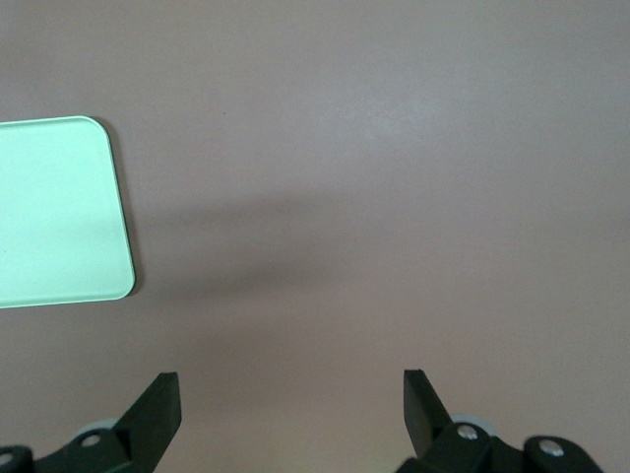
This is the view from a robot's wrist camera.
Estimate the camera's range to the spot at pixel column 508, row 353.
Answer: Around 59.2 cm.
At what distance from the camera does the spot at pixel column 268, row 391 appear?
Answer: 61.3 cm.
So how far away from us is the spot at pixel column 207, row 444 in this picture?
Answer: 63.7 cm.
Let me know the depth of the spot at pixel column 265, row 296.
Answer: Its depth is about 57.7 cm.
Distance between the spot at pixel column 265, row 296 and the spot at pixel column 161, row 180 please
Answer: They're about 22.4 cm apart.
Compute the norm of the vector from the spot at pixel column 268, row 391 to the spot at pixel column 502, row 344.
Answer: Looks like 37.7 cm.
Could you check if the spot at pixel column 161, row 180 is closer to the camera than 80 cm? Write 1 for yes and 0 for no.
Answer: 1
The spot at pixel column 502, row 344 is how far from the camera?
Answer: About 58.9 cm from the camera.
